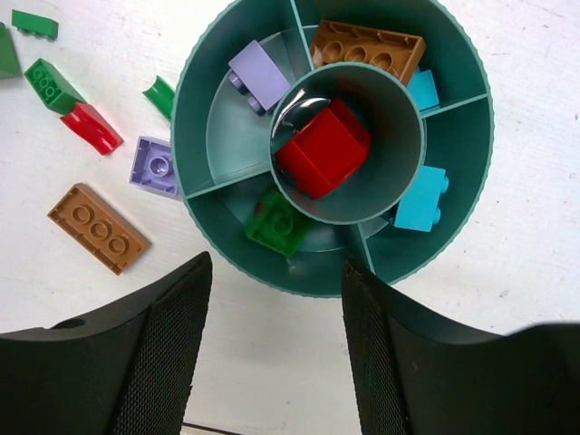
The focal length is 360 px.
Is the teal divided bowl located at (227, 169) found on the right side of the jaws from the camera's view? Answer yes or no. No
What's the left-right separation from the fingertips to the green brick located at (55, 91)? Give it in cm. Left: 14.4cm
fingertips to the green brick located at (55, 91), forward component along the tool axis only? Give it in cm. 12.4cm
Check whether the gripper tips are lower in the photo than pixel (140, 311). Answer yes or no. No
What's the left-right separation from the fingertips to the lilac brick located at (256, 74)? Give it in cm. Left: 1.2cm
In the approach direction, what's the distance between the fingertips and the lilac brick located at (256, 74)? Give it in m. 0.096m
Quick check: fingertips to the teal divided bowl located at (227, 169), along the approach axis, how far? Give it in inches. 3.5in
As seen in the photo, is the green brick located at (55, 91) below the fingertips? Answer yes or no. No
